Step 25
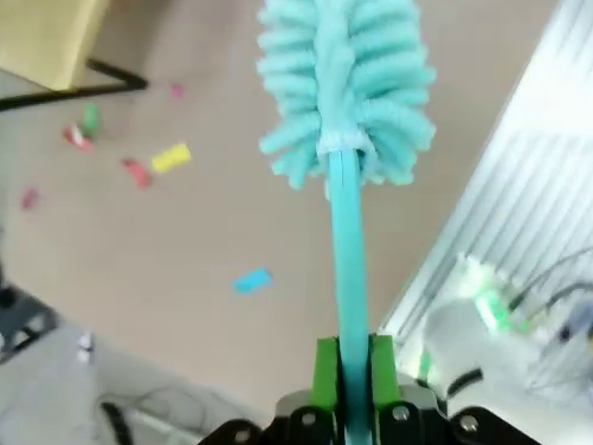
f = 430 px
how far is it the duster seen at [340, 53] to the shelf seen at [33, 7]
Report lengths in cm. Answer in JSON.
{"value_cm": 36.3}
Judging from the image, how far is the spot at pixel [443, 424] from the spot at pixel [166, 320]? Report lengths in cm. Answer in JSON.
{"value_cm": 55.6}
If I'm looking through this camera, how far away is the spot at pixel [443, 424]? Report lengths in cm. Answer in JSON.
{"value_cm": 9.6}
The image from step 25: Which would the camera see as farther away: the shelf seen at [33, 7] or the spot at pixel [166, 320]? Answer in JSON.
{"value": "spot at pixel [166, 320]"}
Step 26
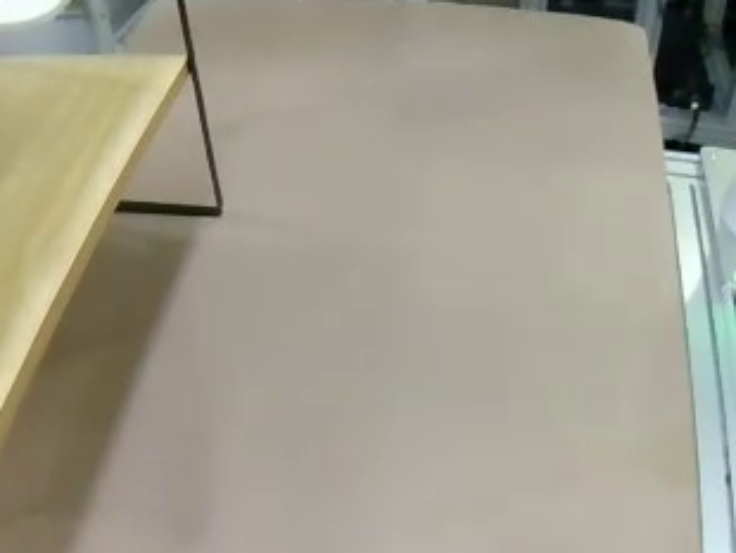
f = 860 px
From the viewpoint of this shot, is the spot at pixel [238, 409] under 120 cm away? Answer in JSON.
{"value": true}
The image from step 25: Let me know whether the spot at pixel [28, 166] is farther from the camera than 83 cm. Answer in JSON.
{"value": false}
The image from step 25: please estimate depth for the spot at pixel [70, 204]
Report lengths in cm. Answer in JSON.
{"value_cm": 56.0}
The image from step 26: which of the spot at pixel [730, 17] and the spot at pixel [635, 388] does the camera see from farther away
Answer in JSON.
{"value": "spot at pixel [730, 17]"}
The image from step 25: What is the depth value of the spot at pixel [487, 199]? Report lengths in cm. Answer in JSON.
{"value_cm": 60.7}
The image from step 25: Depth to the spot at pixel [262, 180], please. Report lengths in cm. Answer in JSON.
{"value_cm": 50.6}
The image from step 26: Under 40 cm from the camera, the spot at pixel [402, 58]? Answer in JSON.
{"value": false}
